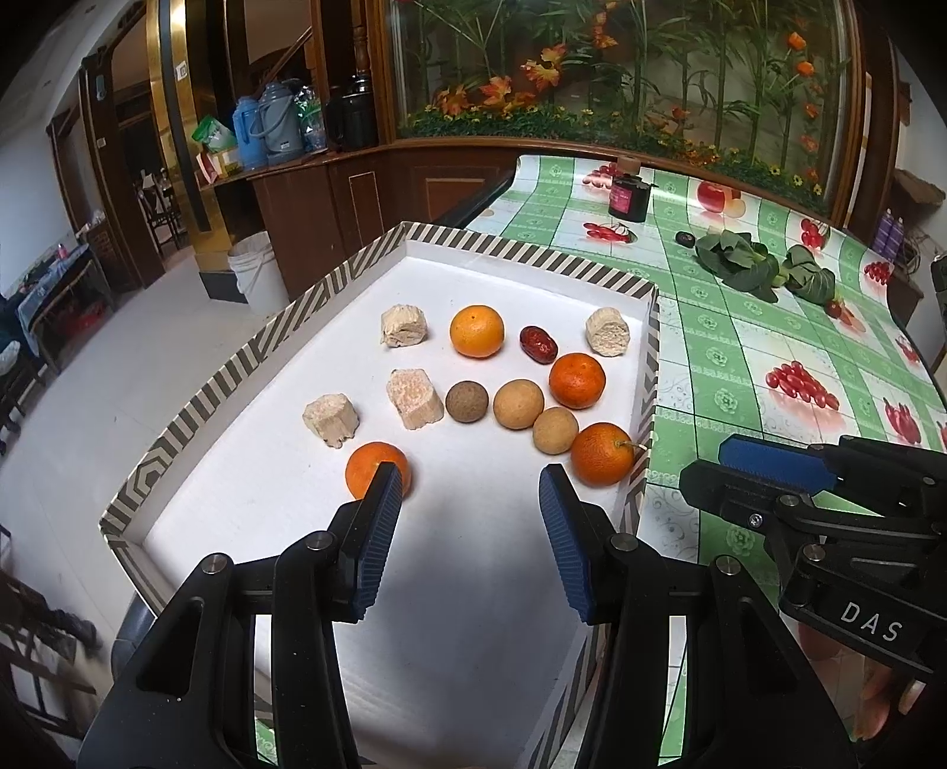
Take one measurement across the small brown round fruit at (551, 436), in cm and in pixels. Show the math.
True span ~ 2.4 cm
Edges: (543, 452), (565, 409)
Apparent span = sqrt((565 - 543)**2 + (452 - 409)**2) = 48 px
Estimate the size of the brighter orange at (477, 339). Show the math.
True span ~ 3.3 cm
Edges: (477, 305), (477, 358)
Apparent span = 358 - 305 = 53 px
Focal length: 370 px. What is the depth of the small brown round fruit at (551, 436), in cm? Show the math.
Depth = focal length * true span / apparent span = 370 * 2.4 / 48 = 18.5 cm
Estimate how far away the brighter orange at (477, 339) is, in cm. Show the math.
Depth = focal length * true span / apparent span = 370 * 3.3 / 53 = 23.0 cm
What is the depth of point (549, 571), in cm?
14.4
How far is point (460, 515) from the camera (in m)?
0.165
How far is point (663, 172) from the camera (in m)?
0.458
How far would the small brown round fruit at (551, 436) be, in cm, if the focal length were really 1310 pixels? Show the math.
Depth = focal length * true span / apparent span = 1310 * 2.4 / 48 = 65.5 cm
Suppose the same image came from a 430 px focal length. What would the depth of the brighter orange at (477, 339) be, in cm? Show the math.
Depth = focal length * true span / apparent span = 430 * 3.3 / 53 = 26.8 cm
